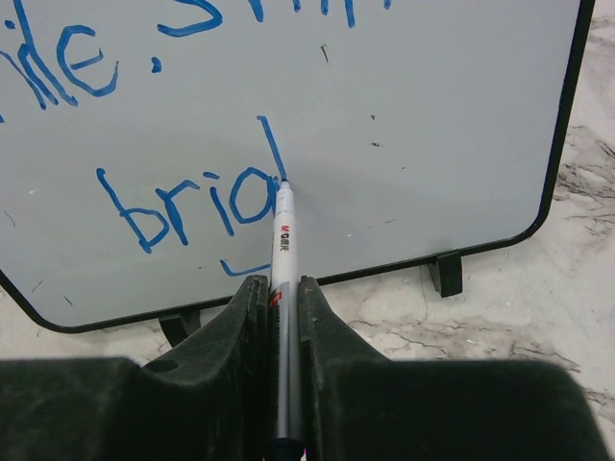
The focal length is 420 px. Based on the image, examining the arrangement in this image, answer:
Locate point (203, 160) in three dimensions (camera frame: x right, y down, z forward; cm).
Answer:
(-4.7, -3.2, 18.9)

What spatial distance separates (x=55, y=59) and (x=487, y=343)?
261mm

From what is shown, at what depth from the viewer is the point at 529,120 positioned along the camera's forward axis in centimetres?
19.3

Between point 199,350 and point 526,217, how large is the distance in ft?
0.686

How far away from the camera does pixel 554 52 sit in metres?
0.176

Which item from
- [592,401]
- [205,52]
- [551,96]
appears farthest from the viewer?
[592,401]

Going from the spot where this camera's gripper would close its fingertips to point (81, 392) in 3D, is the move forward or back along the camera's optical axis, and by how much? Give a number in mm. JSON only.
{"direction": "back", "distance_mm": 116}

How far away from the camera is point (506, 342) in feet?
0.819

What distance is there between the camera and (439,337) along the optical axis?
25.3 cm

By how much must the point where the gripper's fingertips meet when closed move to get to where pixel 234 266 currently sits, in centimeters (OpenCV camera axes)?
(-3.2, 0.0, 7.9)

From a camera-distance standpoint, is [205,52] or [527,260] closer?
[205,52]

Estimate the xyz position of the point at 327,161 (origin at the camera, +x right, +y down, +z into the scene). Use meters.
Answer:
(0.009, -0.032, 0.196)

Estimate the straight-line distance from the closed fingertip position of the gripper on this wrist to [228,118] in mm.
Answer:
78

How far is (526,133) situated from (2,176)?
0.792 ft

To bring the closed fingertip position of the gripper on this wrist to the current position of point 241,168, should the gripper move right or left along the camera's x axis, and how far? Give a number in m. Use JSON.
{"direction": "left", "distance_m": 0.023}

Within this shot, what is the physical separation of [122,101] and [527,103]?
0.176m

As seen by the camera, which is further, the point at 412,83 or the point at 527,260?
the point at 527,260

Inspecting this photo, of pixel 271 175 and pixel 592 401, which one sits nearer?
pixel 271 175

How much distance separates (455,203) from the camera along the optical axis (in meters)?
0.218

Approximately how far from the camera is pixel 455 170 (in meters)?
0.206

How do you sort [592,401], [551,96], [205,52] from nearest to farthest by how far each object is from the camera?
[205,52] → [551,96] → [592,401]

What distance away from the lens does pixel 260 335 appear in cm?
9.3

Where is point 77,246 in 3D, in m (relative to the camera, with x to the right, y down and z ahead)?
(-0.118, 0.008, 0.210)

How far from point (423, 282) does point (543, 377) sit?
0.237 metres

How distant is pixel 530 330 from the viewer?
251 millimetres

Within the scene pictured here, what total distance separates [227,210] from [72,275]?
9.4 cm

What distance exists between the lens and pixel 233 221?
211 mm
